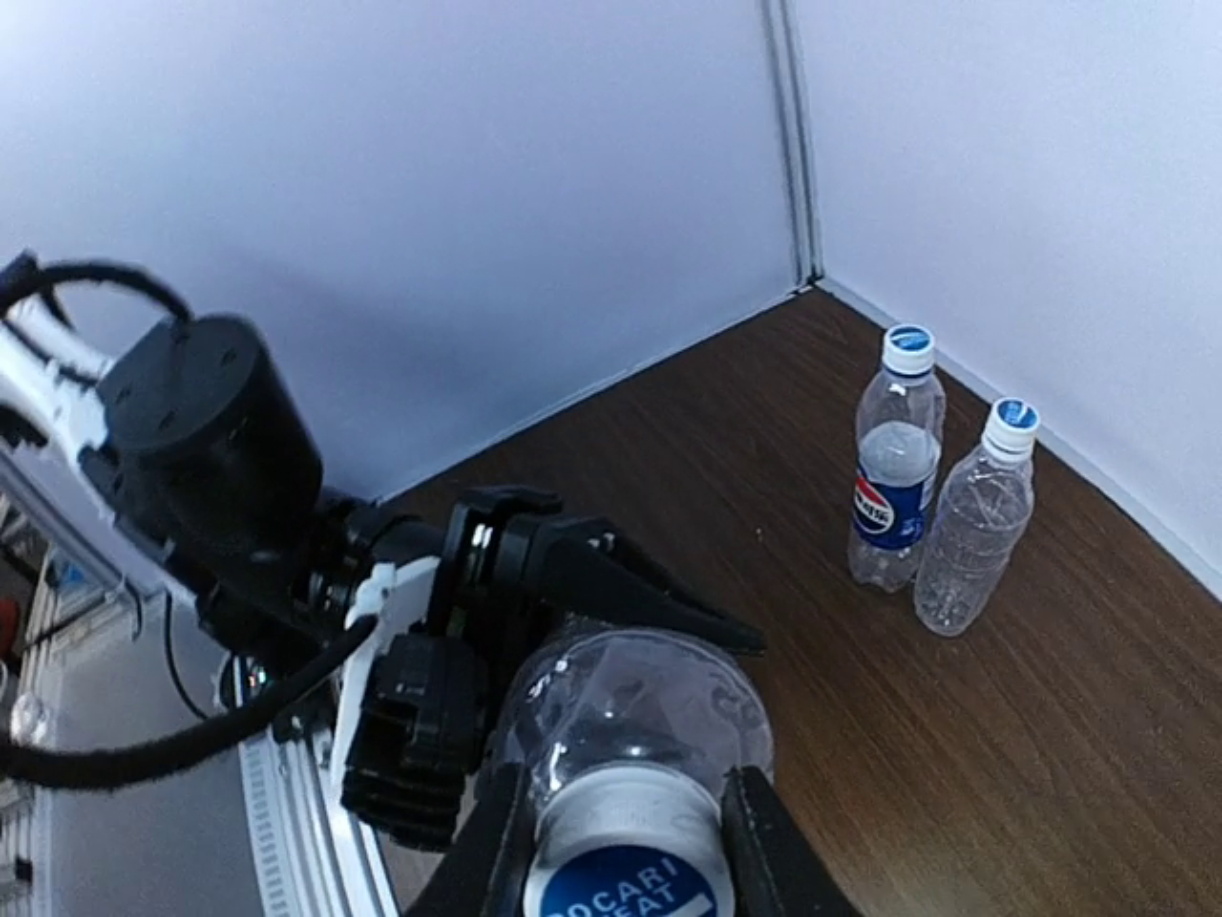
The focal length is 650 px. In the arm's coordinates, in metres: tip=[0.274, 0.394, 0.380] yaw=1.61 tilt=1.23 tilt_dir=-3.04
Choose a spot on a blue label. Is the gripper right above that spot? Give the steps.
Blue label: pixel (613, 879)
Going straight down, the gripper lands at: (631, 801)
Offset right in the image ≈ -0.001 m
Offset up in the image ≈ -0.014 m
Image right, in the arm's axes = (cos(yaw), sin(yaw)) = (cos(1.61), sin(1.61)) = (-0.039, 0.999)
Image up, in the arm's axes = (-sin(yaw), cos(yaw)) = (-0.999, -0.039)
Move = offset right · image right + offset up · image up = -0.001 · (-0.039, 0.999) + (-0.014) · (-0.999, -0.039) = (0.014, 0.000) m
Target = tip + move = (0.274, 0.394) + (0.014, 0.000) = (0.288, 0.394) m
Distance to move = √(0.014² + 0.000²) = 0.014 m
Lined up (within 0.02 m)? 0.014 < 0.02, so yes
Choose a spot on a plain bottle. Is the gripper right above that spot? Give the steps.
Plain bottle: pixel (986, 501)
Going straight down, the gripper lands at: (631, 801)
Offset right in the image ≈ 0.183 m
Offset up in the image ≈ 0.201 m
Image right, in the arm's axes = (cos(yaw), sin(yaw)) = (cos(1.61), sin(1.61)) = (-0.039, 0.999)
Image up, in the arm's axes = (-sin(yaw), cos(yaw)) = (-0.999, -0.039)
Move = offset right · image right + offset up · image up = 0.183 · (-0.039, 0.999) + 0.201 · (-0.999, -0.039) = (-0.208, 0.175) m
Target = tip + move = (0.274, 0.394) + (-0.208, 0.175) = (0.066, 0.569) m
Distance to move = √((-0.208)² + 0.175²) = 0.272 m
Lined up (within 0.02 m)? 0.272 ≥ 0.02, so no
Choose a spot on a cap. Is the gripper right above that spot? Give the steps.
Cap: pixel (905, 342)
Going straight down, the gripper lands at: (631, 801)
Offset right in the image ≈ 0.143 m
Offset up in the image ≈ 0.265 m
Image right, in the arm's axes = (cos(yaw), sin(yaw)) = (cos(1.61), sin(1.61)) = (-0.039, 0.999)
Image up, in the arm's axes = (-sin(yaw), cos(yaw)) = (-0.999, -0.039)
Move = offset right · image right + offset up · image up = 0.143 · (-0.039, 0.999) + 0.265 · (-0.999, -0.039) = (-0.270, 0.133) m
Target = tip + move = (0.274, 0.394) + (-0.270, 0.133) = (0.004, 0.527) m
Distance to move = √((-0.270)² + 0.133²) = 0.301 m
Lined up (within 0.02 m)? 0.301 ≥ 0.02, so no
